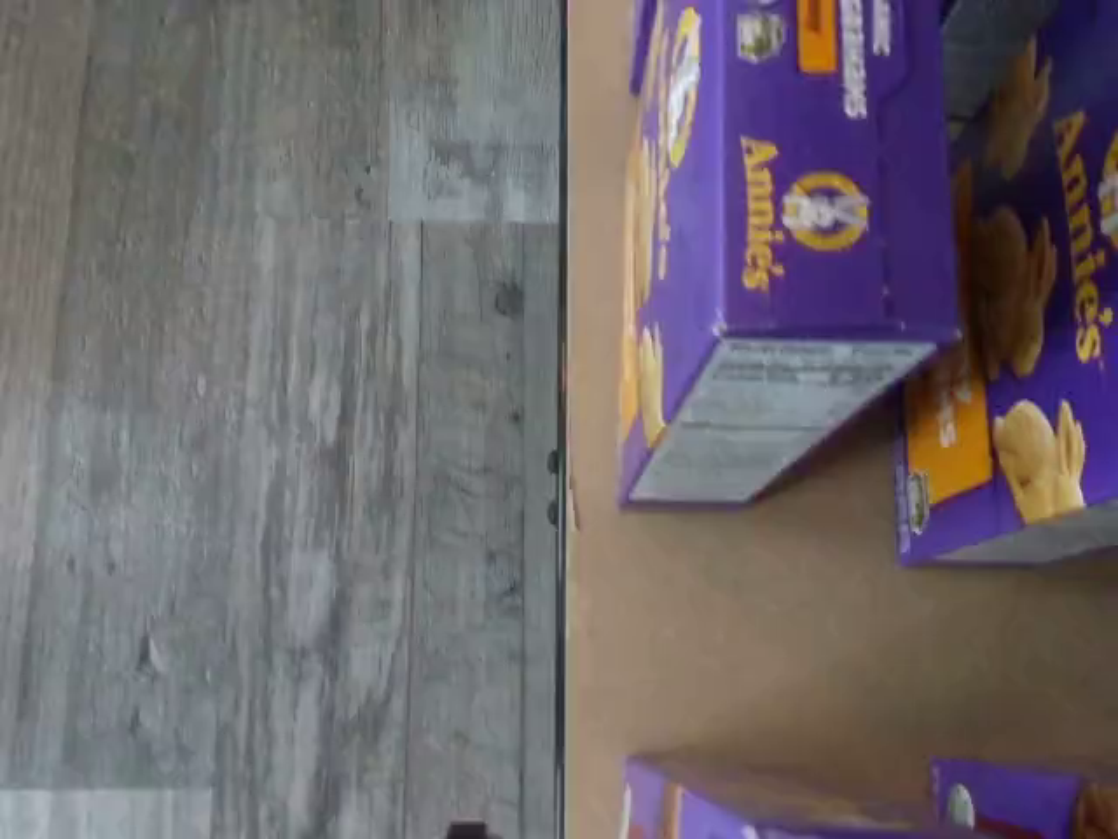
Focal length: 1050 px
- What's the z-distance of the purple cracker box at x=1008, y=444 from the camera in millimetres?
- 302 millimetres.
